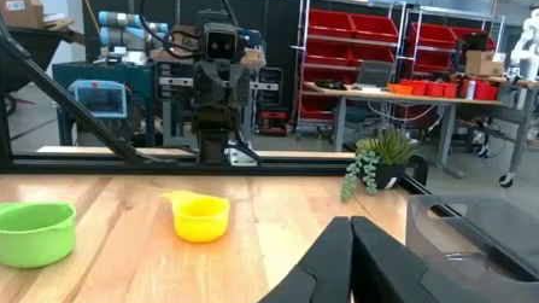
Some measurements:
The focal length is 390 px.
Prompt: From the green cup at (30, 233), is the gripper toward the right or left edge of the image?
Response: Right

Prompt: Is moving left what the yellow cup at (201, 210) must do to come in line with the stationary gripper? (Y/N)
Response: N

